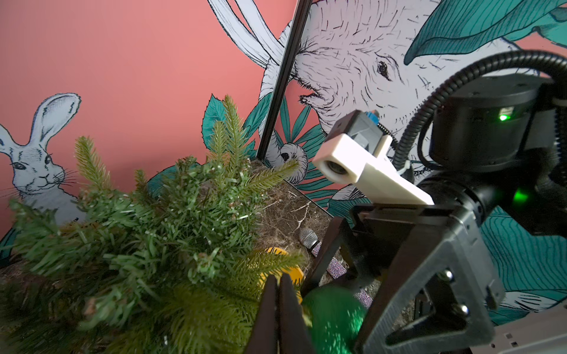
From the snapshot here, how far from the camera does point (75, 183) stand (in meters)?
0.426

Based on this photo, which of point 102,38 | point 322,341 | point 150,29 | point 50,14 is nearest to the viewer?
point 322,341

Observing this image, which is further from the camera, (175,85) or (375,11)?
(375,11)

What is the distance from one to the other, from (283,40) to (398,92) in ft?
1.377

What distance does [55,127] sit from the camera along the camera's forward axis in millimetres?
361

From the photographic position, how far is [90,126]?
0.401 meters

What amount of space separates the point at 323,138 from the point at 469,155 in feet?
2.021

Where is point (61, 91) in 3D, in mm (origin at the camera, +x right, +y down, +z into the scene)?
(-379, -131, 346)

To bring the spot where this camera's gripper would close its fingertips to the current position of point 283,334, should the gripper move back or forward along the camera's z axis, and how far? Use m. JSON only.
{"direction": "back", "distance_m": 0.033}

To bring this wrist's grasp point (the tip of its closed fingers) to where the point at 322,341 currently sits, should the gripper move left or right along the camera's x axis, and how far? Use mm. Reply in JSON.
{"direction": "right", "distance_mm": 23}

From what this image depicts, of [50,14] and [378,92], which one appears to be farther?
[378,92]

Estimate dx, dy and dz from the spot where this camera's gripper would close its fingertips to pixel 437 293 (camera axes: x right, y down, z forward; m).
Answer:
(0.088, 0.013, 0.015)

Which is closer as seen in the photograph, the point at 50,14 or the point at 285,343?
the point at 285,343

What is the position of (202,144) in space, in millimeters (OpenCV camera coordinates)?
(-249, -85, 654)

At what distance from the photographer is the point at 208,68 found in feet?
1.786

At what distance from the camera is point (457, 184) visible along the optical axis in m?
0.161

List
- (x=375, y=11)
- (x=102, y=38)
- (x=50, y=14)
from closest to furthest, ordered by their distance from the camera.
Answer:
1. (x=50, y=14)
2. (x=102, y=38)
3. (x=375, y=11)

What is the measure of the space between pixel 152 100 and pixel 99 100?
9.9 centimetres

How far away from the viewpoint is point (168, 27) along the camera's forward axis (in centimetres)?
42.7

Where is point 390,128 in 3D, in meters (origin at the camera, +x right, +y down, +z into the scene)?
(0.342, -0.123, 0.605)

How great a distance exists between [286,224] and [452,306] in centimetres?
55.9

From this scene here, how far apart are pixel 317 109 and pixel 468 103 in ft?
2.064

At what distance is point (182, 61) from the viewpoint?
48.2cm

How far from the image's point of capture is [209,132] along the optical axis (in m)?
0.654

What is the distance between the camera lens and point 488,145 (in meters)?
0.137

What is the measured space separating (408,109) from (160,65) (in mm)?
650

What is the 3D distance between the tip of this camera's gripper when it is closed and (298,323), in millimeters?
31
